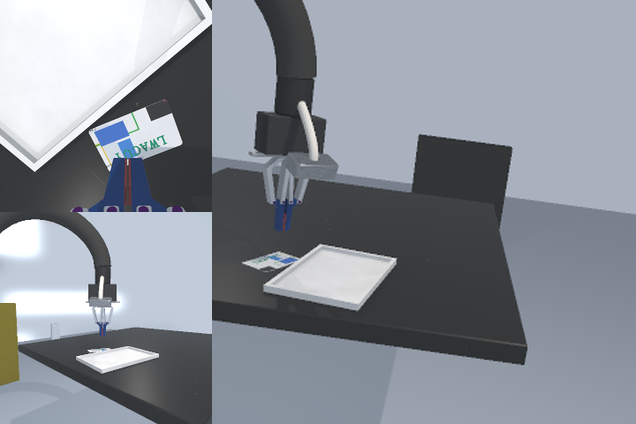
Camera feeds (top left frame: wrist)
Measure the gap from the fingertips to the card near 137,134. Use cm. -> 5.6 centimeters.
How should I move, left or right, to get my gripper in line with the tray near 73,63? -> Left.
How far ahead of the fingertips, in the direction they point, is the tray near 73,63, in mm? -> 51 millimeters.
